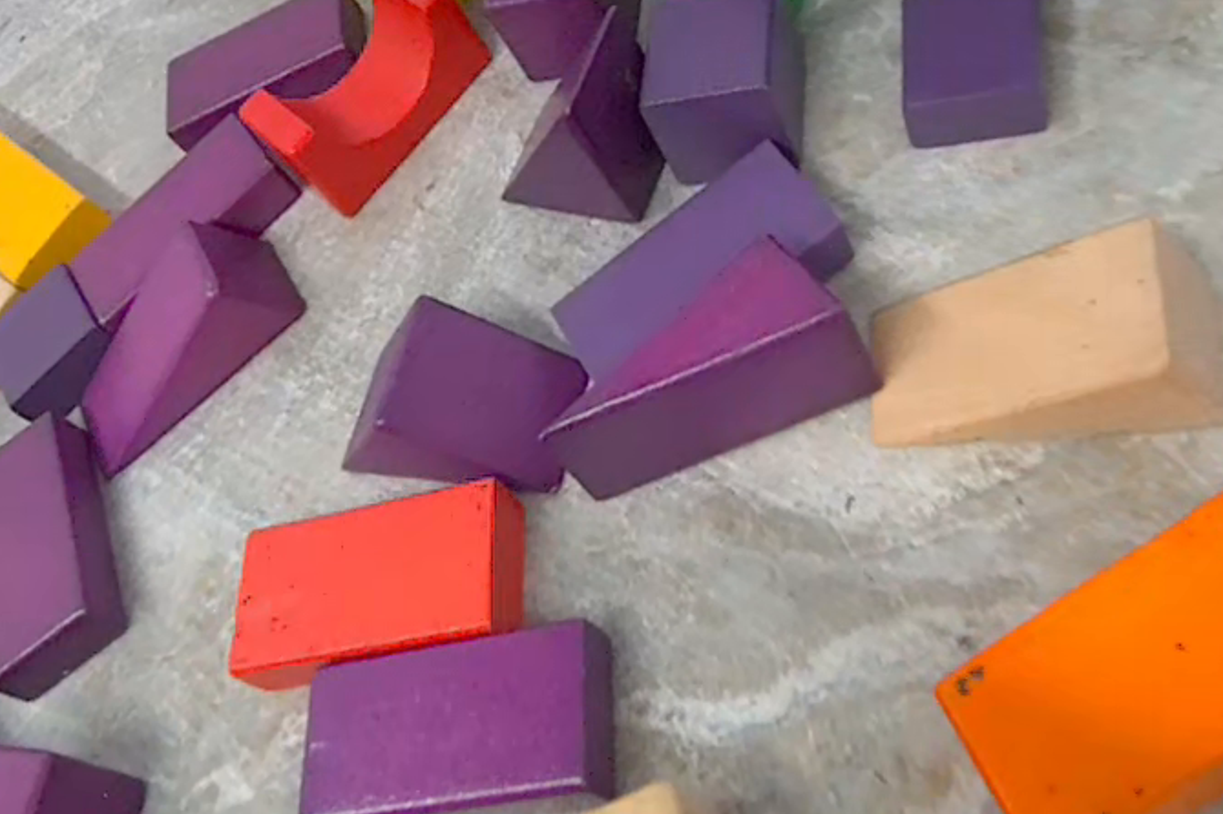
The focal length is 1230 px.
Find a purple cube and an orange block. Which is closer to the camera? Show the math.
Purple cube: at (444, 729), depth ≈ 25.7 cm
Orange block: at (1222, 645), depth ≈ 20.3 cm
Compare the depths: 20.3 < 25.7
Closer: orange block
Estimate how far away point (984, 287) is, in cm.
26.0
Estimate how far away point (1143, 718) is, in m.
0.201
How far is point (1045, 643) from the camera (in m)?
0.212
